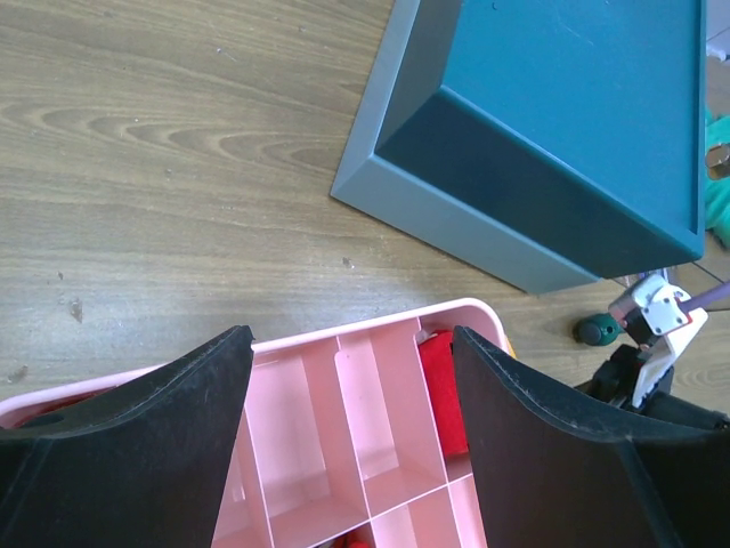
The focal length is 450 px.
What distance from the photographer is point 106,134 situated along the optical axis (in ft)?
1.01

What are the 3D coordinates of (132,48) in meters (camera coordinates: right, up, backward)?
(-0.175, 0.171, -0.328)

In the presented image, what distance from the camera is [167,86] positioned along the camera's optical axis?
1.096 feet

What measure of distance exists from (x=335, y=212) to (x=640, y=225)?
0.736 ft

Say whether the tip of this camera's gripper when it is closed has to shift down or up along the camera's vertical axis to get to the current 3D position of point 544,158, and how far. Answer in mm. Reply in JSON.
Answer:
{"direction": "up", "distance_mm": 90}

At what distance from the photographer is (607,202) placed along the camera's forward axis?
11.12 inches

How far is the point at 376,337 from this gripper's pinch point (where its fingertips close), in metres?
0.20

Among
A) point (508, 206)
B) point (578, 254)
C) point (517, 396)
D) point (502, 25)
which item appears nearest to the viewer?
point (517, 396)

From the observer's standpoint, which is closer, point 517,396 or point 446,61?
point 517,396

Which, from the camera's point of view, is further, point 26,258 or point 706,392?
point 706,392

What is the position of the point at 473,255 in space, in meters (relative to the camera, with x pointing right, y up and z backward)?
(0.095, 0.022, -0.399)

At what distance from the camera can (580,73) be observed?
29.2cm

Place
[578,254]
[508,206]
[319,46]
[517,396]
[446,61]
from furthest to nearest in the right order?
1. [319,46]
2. [578,254]
3. [508,206]
4. [446,61]
5. [517,396]

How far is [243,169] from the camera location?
348 millimetres

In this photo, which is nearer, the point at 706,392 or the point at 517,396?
the point at 517,396

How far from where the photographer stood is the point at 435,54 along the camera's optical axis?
264mm

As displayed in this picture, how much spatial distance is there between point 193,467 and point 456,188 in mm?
256

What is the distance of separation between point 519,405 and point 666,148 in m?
0.33

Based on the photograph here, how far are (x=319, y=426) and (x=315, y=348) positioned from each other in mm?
64

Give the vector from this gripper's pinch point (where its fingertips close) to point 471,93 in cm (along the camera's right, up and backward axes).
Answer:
(6.3, 12.1, -9.4)

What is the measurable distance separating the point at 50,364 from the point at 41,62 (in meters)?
0.20

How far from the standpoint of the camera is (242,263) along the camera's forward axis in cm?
33.4

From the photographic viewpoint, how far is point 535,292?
0.44 meters

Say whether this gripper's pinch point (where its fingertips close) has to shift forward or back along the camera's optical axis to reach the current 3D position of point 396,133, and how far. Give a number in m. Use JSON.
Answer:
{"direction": "forward", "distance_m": 0.124}

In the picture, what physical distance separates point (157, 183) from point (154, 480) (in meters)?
0.28

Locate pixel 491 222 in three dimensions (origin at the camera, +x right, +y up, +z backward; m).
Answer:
(0.093, 0.044, -0.339)

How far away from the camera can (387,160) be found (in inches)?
11.90
